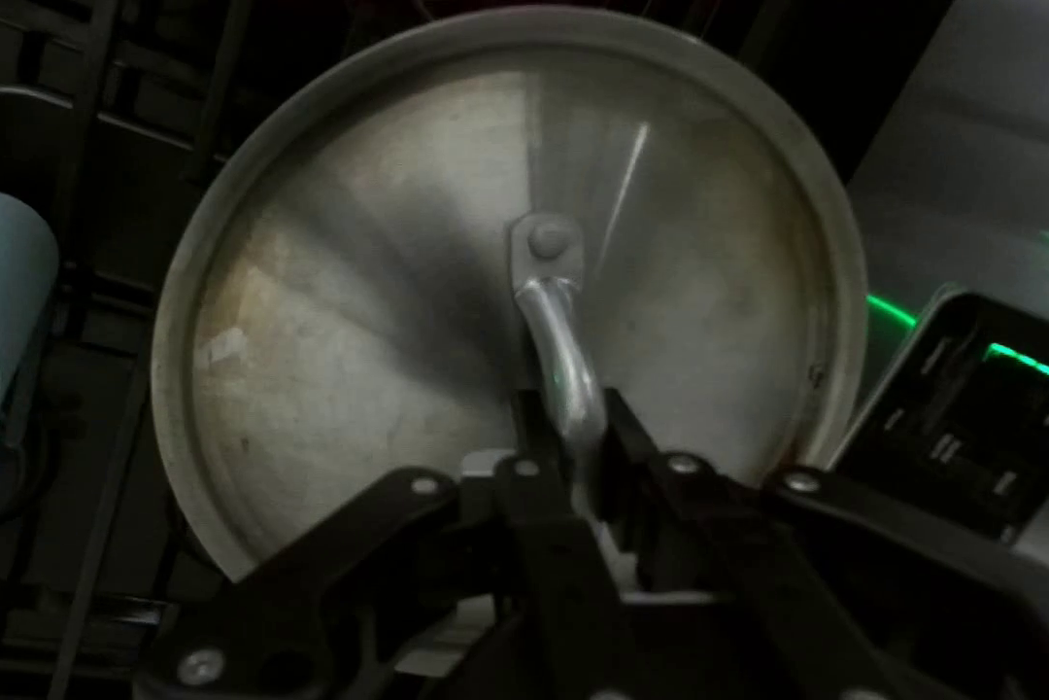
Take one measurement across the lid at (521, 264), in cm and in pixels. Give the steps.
Real size ~ 18.3 cm
Edges: (156, 332), (847, 204)
Apparent size = sqrt((847 - 156)**2 + (332 - 204)**2) = 703 px
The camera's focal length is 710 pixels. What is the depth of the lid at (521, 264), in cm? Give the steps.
Depth = focal length * real size / apparent size = 710 * 18.3 / 703 = 18.5 cm
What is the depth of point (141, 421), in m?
0.391
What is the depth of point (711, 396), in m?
0.200
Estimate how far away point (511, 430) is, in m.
0.195
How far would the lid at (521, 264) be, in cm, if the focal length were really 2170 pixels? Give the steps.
Depth = focal length * real size / apparent size = 2170 * 18.3 / 703 = 56.5 cm
